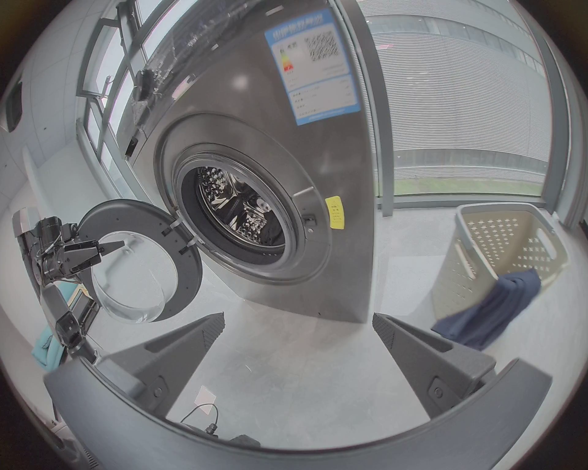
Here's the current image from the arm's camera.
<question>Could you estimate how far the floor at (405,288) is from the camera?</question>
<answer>0.54 m</answer>
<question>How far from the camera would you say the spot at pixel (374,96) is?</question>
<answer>0.51 m</answer>
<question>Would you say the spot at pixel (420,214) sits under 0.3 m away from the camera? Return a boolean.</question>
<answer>False</answer>
